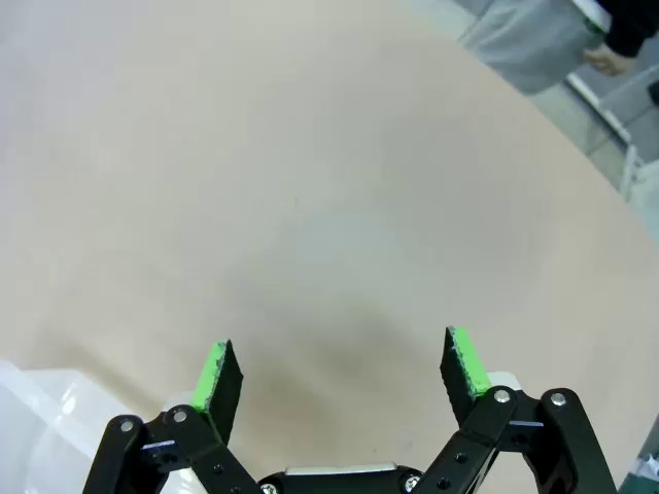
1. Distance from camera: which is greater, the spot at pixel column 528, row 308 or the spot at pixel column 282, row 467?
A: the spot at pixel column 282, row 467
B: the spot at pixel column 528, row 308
B
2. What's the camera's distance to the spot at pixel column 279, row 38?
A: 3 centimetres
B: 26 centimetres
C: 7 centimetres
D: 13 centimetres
B
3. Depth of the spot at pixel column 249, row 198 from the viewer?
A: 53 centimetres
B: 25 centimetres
B
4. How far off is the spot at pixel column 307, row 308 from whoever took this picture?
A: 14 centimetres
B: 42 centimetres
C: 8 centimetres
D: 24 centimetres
D
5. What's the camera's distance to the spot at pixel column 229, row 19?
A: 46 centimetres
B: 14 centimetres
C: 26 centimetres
C
